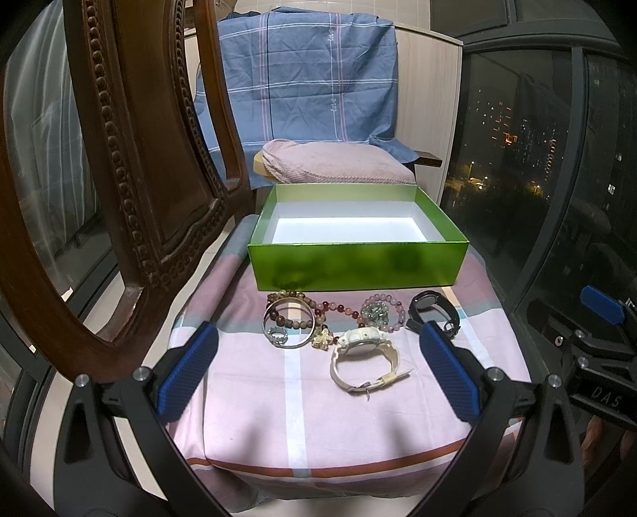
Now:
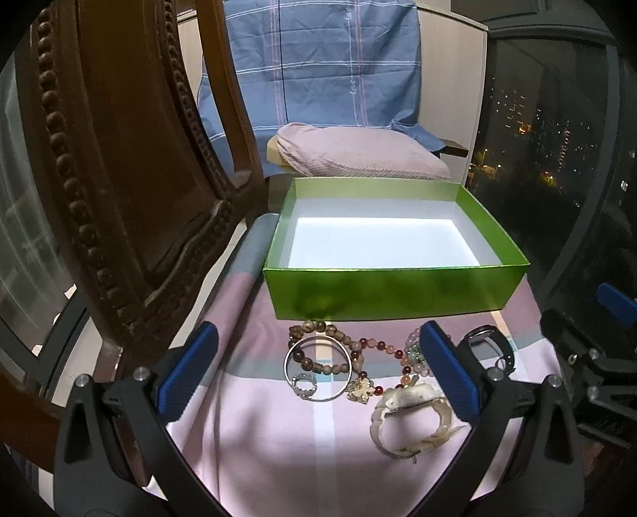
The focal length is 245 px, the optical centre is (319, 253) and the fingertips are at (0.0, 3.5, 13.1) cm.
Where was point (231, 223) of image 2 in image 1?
[224, 217]
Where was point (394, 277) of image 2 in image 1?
[355, 253]
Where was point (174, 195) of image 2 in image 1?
[183, 191]
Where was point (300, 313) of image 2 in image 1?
[277, 285]
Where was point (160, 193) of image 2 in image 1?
[175, 188]
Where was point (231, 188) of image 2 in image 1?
[224, 190]
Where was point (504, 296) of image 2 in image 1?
[453, 272]
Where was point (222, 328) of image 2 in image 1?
[214, 291]
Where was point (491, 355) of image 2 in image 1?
[440, 319]
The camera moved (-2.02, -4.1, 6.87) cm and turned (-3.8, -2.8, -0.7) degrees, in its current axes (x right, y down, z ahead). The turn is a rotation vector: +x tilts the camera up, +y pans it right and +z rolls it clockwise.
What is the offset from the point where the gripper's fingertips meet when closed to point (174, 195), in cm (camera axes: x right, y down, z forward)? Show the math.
In image 1: (183, 191)
Lens distortion: too large to triangulate
Depth ≈ 17.4 cm
Right of the camera ≈ -12.0 cm
Down from the camera ≈ -4.8 cm
Offset = (right, down, depth) - fingertips = (-12.0, -4.8, 17.4) - (0.0, 3.5, 13.1) = (-12.0, -8.3, 4.3) cm
If I closed now, would that point be between the fingertips? no
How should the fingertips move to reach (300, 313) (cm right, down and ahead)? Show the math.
In image 1: (277, 285)
Lens distortion: small
Without the rotation = (277, 285) rotated by (3.8, 2.8, 0.7) degrees = (289, 268)
Disparity in y = 268 - 313 = -45 px
Pixels from centre = 268 - 253 = 15 px
Depth = (focal length × move down - pixels from centre × move ahead) / disparity = (245 × (-4.1) - 15 × 6.87) / (-45) = (-1004.5 - 103.05) / (-45) = -1107.55 / (-45) = 24.6 cm
Right of the camera = (x - centre x) × depth / focal length = (300 - 319) × 24.6 / 245 = -1.9 cm
Down from the camera = (y - centre y) × depth / focal length = (313 - 253) × 24.6 / 245 = 6.0 cm
Offset = (right, down, depth) - fingertips = (-1.9, 6.0, 24.6) - (0.0, 3.5, 13.1) = (-1.9, 2.5, 11.5) cm
If I closed now, would that point be between the fingertips? no
